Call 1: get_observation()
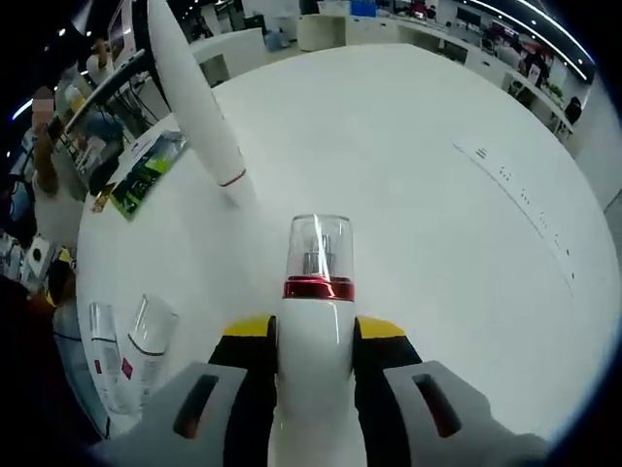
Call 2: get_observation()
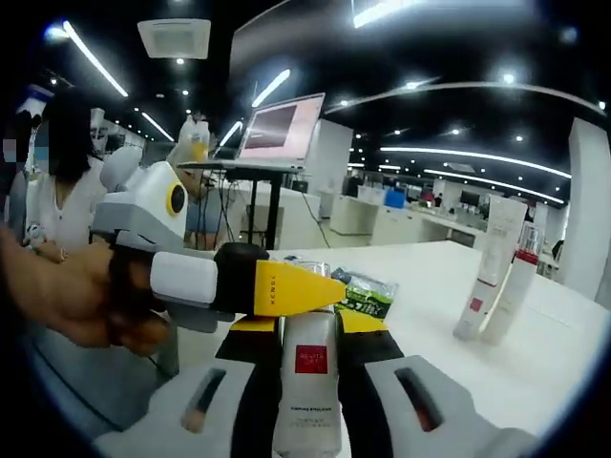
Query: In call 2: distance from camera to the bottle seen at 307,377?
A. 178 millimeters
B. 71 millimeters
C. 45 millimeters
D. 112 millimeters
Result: B. 71 millimeters
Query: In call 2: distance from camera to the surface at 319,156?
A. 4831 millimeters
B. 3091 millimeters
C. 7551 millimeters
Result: A. 4831 millimeters
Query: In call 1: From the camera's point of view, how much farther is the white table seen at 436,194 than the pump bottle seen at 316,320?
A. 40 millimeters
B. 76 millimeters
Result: B. 76 millimeters
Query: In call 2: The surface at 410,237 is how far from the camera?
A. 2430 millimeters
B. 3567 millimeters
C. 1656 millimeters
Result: A. 2430 millimeters
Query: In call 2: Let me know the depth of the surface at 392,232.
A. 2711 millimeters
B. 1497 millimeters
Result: A. 2711 millimeters
